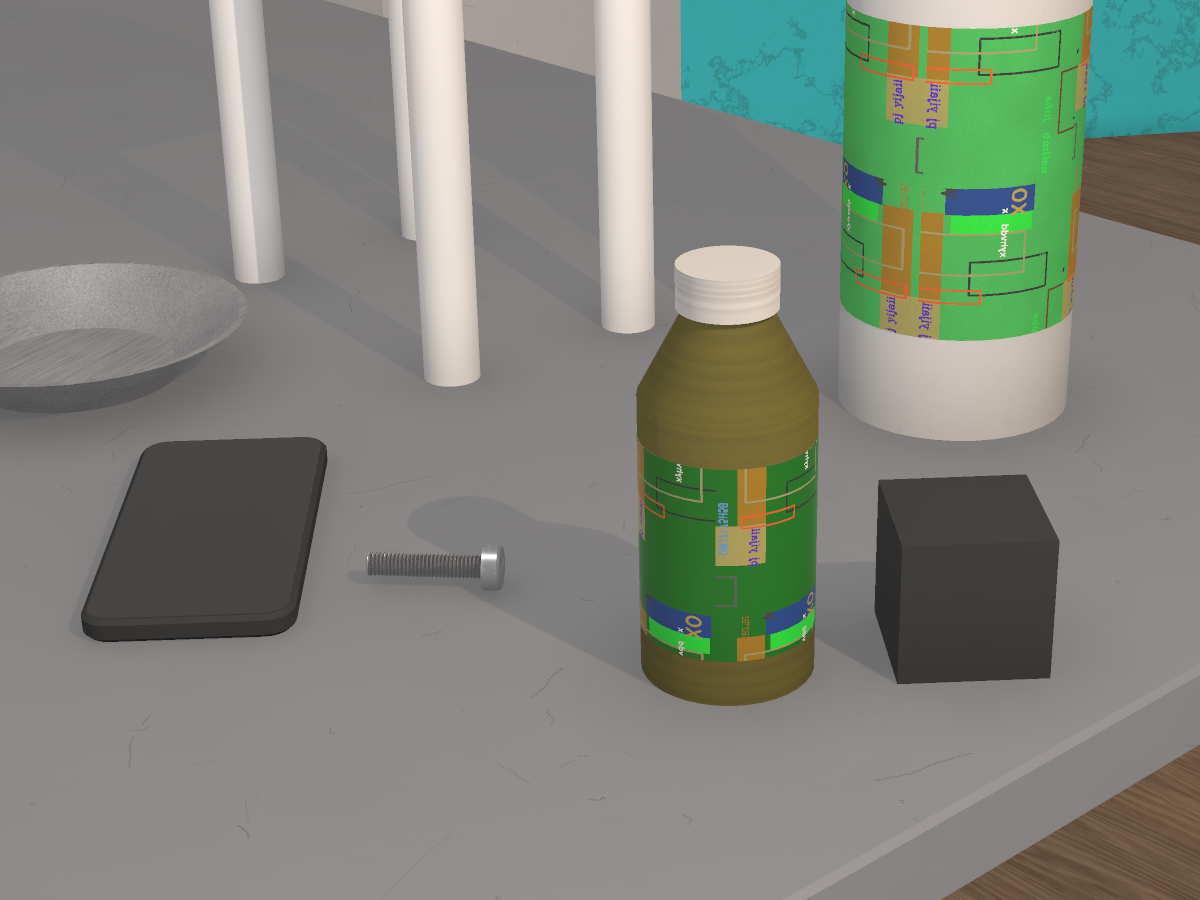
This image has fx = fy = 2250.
- Depth check: which is nearer the camera, the bottle at 727,489 or the phone at 209,541? Reply in plain English.
- Out of the bottle at 727,489 and the phone at 209,541, closest to the camera is the bottle.
- Can you tell how far the bolt at 443,565 is from the camera in millimeters? Reply in plain English.
- From where the picture was taken, the bolt at 443,565 is about 735 millimeters away.
- What's the depth of the cube at 965,579 in this frame in millimeters? Reply in plain English.
- As far as I can tell, the cube at 965,579 is 662 millimeters from the camera.
